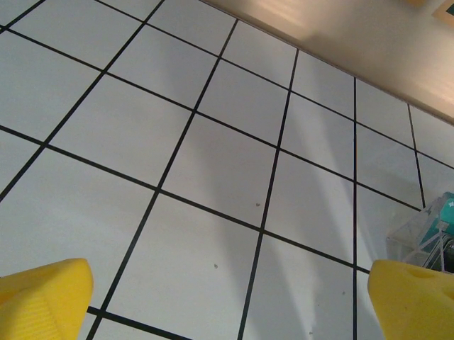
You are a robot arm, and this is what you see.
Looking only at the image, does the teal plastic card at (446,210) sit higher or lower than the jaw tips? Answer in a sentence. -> The teal plastic card at (446,210) is higher in the image.
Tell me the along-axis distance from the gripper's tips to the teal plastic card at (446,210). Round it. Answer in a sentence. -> The approach depth from the fingertips to the teal plastic card at (446,210) is about 6 inches.
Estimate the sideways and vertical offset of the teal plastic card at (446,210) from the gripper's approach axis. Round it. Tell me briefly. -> You'd move 8 inches to the right and 3 inches down.
